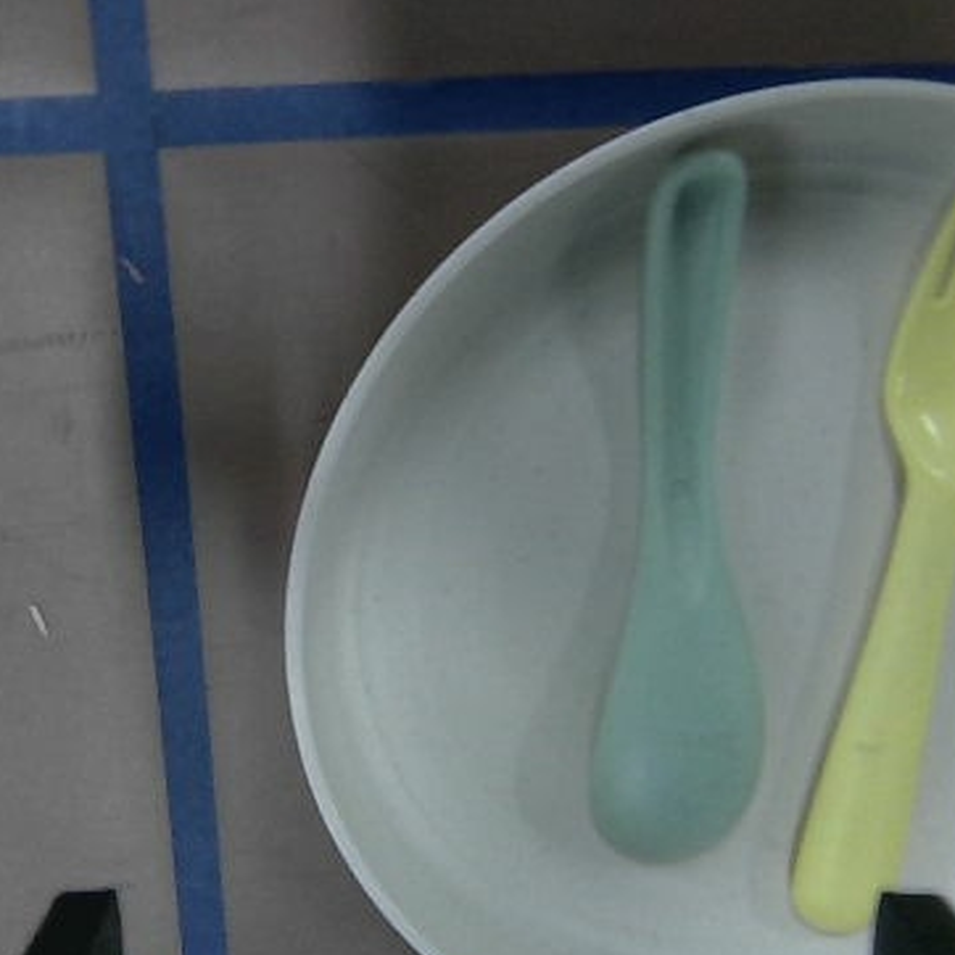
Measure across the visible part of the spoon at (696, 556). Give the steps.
True size ≈ 14.6 cm
Opposite edges: (665, 858), (738, 158)
Size in the image = √((738 − 665)² + (858 − 158)²) = 704 px
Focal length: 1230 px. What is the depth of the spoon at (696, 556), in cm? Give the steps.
Depth = focal length × true size / size in the image = 1230 × 14.6 / 704 = 25.5 cm
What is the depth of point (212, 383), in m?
0.247
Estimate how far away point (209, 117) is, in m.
0.231
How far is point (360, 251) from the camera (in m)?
0.240
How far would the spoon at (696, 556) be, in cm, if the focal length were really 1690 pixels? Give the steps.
Depth = focal length × true size / size in the image = 1690 × 14.6 / 704 = 35.0 cm
